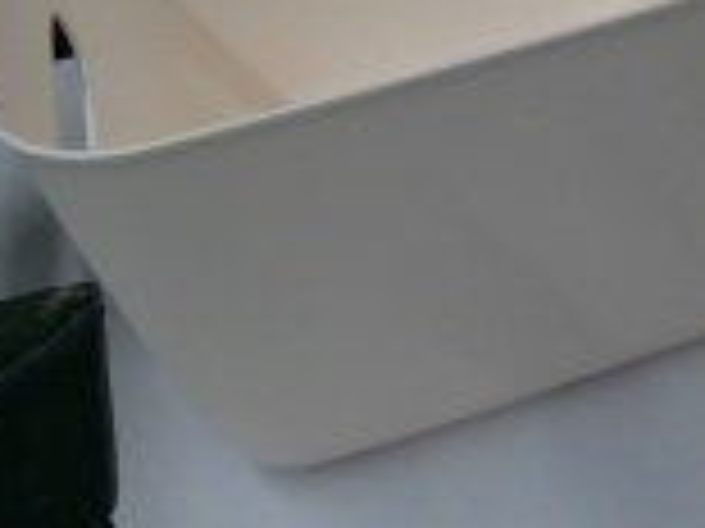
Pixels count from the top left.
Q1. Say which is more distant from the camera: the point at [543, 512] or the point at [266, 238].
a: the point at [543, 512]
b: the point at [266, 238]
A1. a

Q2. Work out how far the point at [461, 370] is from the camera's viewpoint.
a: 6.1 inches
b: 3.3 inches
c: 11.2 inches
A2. c

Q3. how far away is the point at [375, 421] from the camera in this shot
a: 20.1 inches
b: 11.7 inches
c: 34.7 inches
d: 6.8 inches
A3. b

